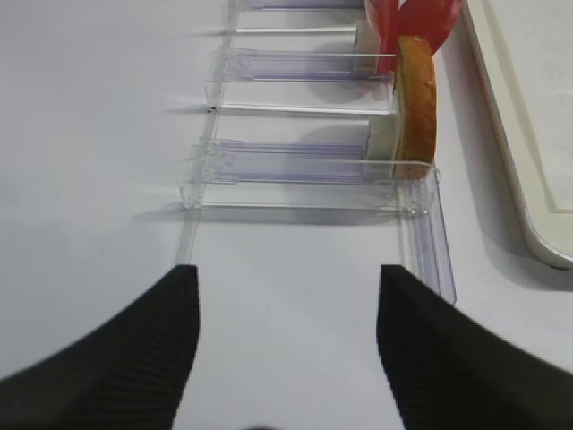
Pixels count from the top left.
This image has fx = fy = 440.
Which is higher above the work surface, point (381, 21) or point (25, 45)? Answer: point (381, 21)
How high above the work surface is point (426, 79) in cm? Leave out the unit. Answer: 9.5
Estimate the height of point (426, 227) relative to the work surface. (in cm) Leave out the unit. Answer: 0.0
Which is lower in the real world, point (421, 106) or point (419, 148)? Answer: point (419, 148)
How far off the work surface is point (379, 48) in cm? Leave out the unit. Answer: 3.8
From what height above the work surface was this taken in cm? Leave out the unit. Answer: 27.8
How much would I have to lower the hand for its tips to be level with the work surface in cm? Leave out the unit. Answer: 16.2
